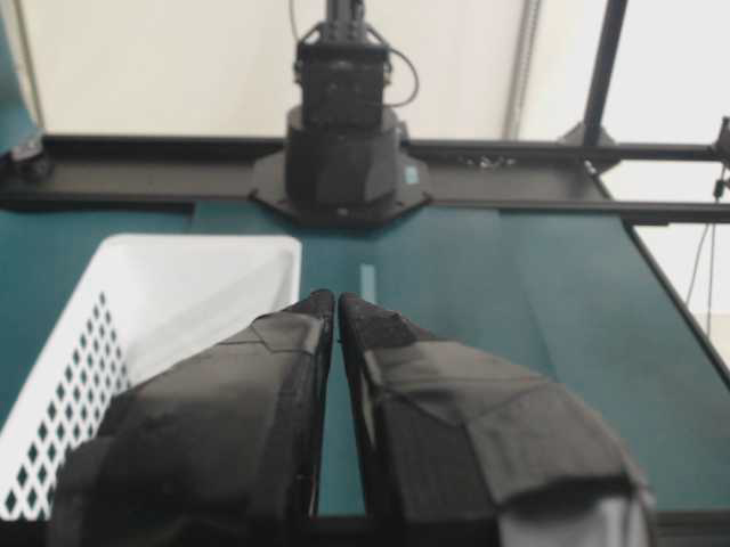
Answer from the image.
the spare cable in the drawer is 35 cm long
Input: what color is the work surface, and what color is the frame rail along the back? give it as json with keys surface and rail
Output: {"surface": "dark teal", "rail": "black"}
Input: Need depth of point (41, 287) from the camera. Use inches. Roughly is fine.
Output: Point (41, 287) sits about 27 inches away.
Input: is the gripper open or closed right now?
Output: almost fully closed
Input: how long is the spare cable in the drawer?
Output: the spare cable is 35 cm long.
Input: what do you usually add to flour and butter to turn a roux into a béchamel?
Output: milk
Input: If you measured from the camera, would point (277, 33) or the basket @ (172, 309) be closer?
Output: The basket @ (172, 309) is closer to the camera.
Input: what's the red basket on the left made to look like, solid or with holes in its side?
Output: it's white, with holes in its side
